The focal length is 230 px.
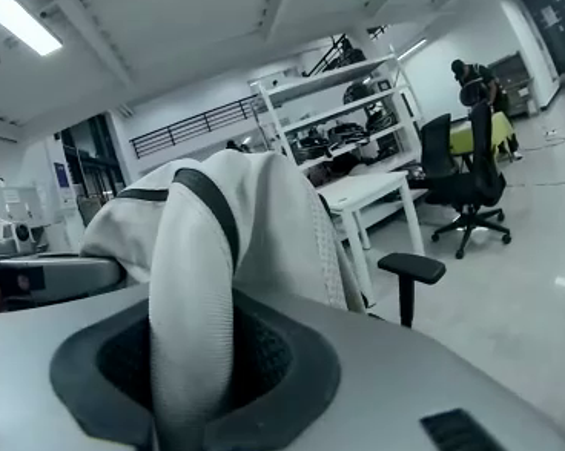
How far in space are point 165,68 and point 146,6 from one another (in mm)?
1079

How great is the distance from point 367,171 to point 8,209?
422.3 cm

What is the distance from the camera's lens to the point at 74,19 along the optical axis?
2.527ft

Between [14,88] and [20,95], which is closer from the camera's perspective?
[14,88]

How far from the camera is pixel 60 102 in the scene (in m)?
1.78

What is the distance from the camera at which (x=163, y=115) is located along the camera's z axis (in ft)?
16.97

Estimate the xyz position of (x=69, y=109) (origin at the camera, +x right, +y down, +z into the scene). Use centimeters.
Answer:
(-274.6, -144.1, 192.7)

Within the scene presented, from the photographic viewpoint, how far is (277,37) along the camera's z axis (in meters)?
2.59

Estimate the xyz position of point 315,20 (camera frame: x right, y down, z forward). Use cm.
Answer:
(71.8, -289.5, 270.1)

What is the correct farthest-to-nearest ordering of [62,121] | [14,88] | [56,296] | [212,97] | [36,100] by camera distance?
[212,97]
[62,121]
[36,100]
[14,88]
[56,296]

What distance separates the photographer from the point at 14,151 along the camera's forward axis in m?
1.67

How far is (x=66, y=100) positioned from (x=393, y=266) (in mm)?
3669

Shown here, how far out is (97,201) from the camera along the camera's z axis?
11.679 feet

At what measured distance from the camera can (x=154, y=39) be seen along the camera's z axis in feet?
5.58

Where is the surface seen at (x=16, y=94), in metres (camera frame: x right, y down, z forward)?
(-2.856, -1.315, 1.149)

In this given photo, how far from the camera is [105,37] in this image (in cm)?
127.9

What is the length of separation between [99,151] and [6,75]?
156.31 inches

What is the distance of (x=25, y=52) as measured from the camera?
0.81m

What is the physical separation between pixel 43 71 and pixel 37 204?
158.3 centimetres

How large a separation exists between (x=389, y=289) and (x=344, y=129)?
5.898 feet

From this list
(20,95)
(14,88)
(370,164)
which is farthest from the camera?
(370,164)

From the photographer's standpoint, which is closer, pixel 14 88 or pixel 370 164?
pixel 14 88

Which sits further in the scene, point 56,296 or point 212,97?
point 212,97
